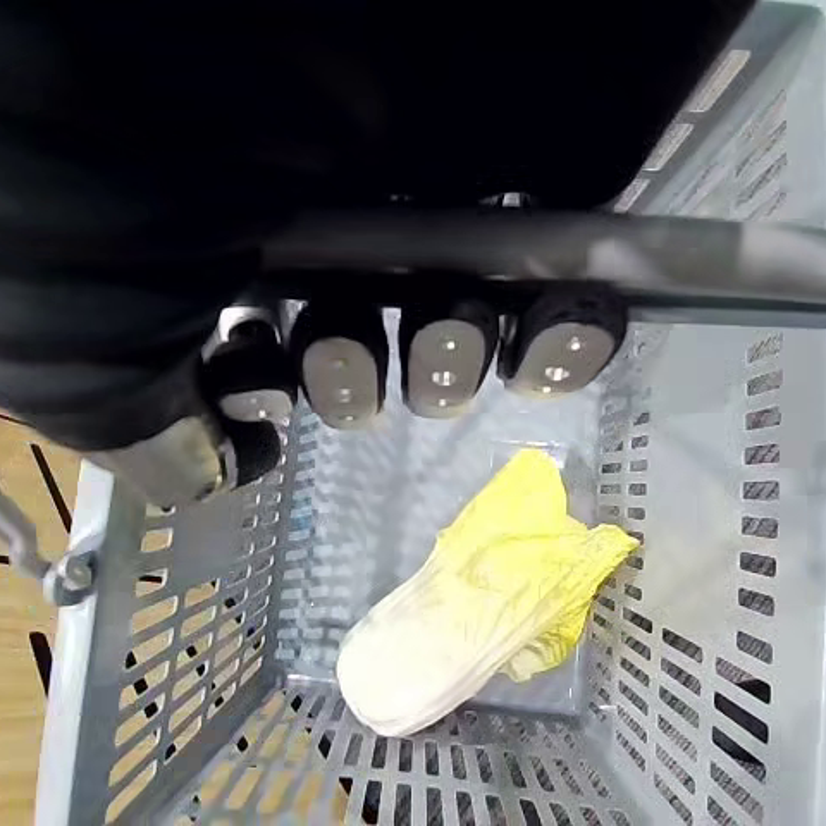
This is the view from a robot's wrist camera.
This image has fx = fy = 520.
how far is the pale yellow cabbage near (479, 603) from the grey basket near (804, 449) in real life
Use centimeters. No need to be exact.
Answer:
Approximately 18 cm
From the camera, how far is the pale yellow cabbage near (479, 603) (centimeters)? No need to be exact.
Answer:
Approximately 31 cm
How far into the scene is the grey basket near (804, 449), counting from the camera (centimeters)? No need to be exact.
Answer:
Approximately 16 cm
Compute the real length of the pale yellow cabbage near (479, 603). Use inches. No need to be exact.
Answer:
Approximately 7 in
